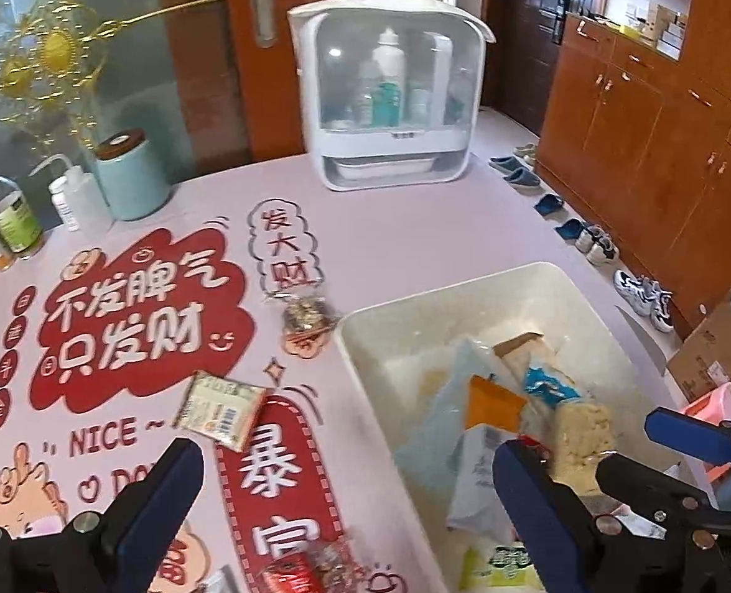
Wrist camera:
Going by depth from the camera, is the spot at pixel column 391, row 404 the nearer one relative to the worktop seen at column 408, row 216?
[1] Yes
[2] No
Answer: 1
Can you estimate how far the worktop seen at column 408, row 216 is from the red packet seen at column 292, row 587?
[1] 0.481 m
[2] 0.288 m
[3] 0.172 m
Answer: 1
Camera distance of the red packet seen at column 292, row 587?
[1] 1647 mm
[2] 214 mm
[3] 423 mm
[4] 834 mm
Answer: 2
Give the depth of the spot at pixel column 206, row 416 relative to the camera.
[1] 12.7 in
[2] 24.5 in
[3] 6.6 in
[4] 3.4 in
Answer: 1
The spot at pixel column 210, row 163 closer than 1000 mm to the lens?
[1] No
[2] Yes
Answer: 2
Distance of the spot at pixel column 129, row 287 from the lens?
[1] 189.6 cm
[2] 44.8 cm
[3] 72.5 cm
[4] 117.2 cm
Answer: 2
